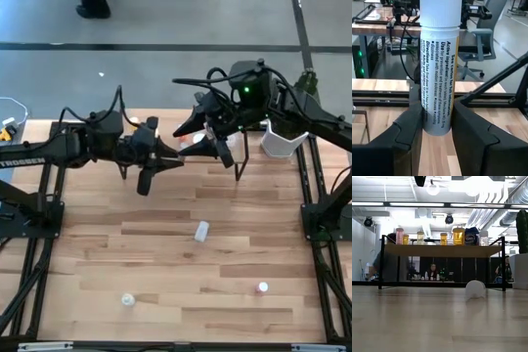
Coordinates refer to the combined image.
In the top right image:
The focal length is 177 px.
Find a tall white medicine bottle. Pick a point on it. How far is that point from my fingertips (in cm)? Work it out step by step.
Where the fingertips would meet: at (439, 110), depth ≈ 11.0 cm
Tall white medicine bottle: at (440, 61), depth ≈ 8.6 cm
Forward = object depth − fingertip depth = 8.6 − 11.0 = -2.4 cm
Right of the fingertips ≈ -0.2 cm
Down from the fingertips ≈ -2.8 cm
Distance = √(forward² + right² + down²) = √((-2.4)² + (-0.2)² + (-2.8)²) = 3.7 cm
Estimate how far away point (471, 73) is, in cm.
218.1
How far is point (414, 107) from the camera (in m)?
0.10
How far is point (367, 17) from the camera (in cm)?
176.1
